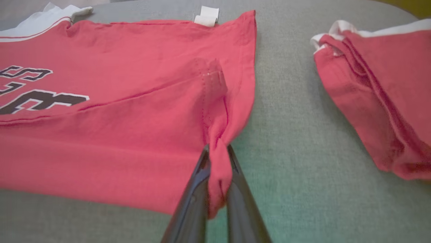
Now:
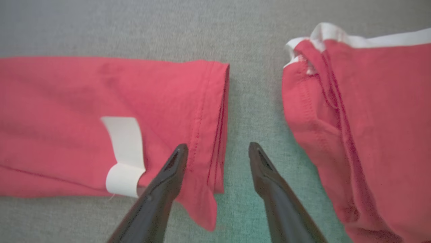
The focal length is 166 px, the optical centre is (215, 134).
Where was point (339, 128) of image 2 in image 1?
[370, 86]
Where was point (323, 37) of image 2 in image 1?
[341, 29]
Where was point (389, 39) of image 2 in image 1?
[386, 31]
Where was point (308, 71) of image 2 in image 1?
[334, 54]
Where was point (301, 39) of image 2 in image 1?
[322, 34]
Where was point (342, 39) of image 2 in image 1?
[354, 31]
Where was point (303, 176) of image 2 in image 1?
[343, 140]
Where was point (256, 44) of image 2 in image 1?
[282, 46]
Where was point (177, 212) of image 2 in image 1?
hidden
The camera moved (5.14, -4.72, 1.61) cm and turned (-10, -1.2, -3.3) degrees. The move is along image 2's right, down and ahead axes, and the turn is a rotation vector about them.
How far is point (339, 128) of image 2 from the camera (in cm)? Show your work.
Same point in image 1: (370, 86)
Lens distortion: too large to triangulate
Estimated depth ≈ 10.0 cm
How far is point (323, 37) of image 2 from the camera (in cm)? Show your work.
Same point in image 1: (341, 29)
Lens distortion: too large to triangulate
Estimated depth ≈ 11.1 cm
